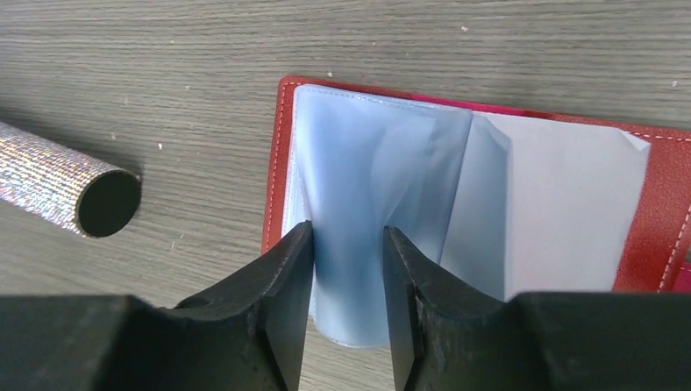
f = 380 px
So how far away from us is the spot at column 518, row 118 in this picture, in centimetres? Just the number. 13.5
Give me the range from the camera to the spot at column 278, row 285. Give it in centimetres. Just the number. 8.6
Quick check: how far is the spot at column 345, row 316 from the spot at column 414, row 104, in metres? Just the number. 0.086
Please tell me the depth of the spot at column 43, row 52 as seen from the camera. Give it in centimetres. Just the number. 22.3
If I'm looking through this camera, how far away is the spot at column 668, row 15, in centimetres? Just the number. 11.7
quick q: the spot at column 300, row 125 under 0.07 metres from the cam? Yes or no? no
